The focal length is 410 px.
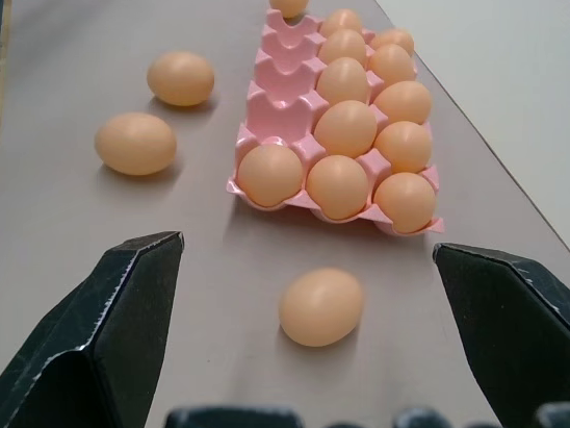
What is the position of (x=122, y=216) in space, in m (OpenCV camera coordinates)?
(-0.097, 0.001, 0.245)

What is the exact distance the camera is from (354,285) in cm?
20.9

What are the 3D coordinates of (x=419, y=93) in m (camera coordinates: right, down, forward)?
(0.100, -0.089, 0.306)

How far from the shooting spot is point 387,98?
1.007 feet

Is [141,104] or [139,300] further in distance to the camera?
[141,104]

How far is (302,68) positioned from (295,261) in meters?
0.16

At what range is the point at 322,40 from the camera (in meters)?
0.35

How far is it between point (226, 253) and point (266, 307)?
0.136 ft

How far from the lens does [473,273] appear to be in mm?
86

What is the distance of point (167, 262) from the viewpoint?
0.09 m

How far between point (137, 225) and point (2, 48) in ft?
0.70

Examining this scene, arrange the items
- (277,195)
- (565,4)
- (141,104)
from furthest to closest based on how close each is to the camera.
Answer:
(565,4) > (141,104) > (277,195)

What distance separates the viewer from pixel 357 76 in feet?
1.00

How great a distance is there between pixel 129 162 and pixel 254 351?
13.1 cm

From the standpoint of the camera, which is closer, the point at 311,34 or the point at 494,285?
the point at 494,285

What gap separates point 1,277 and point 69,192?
0.06 meters

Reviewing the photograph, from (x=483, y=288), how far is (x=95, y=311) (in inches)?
2.80

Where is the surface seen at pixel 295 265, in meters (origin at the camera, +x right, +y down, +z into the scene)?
(0.007, 0.030, 0.244)

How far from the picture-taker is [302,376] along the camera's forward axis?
20.1 centimetres

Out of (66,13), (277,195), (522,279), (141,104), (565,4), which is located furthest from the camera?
(565,4)

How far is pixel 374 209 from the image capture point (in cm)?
24.5

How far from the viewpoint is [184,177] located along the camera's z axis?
273 mm

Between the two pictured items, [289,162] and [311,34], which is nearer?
[289,162]
